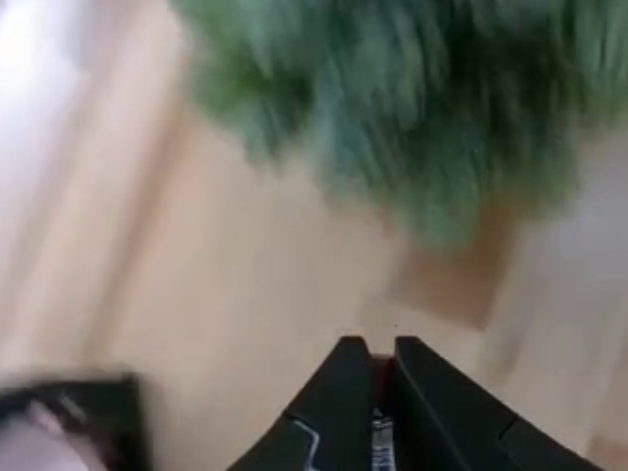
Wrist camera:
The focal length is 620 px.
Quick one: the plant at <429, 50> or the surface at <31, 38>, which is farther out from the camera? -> The surface at <31, 38>
